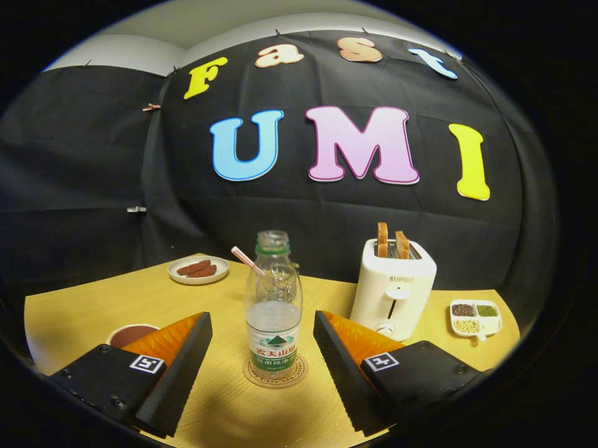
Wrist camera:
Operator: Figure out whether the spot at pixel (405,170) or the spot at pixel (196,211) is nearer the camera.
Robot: The spot at pixel (405,170)
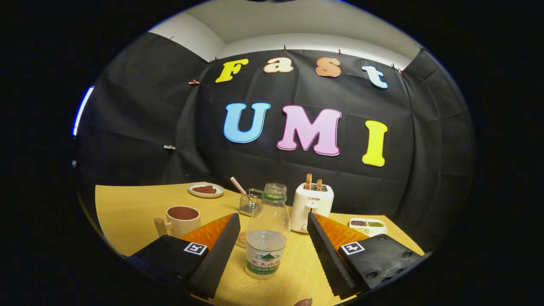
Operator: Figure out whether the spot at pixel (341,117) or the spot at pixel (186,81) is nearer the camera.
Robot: The spot at pixel (341,117)
